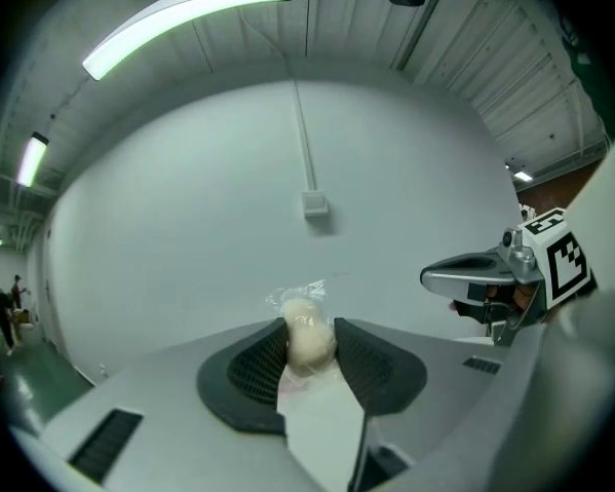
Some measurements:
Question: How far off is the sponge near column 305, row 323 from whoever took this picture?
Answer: 9.8 cm

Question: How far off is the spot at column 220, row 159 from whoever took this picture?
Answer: 57.1 cm

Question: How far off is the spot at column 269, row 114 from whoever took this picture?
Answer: 60.3 cm

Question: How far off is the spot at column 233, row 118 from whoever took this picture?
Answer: 59.6 cm

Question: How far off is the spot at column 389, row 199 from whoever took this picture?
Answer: 58.1 cm

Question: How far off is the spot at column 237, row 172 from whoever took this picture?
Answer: 56.8 cm

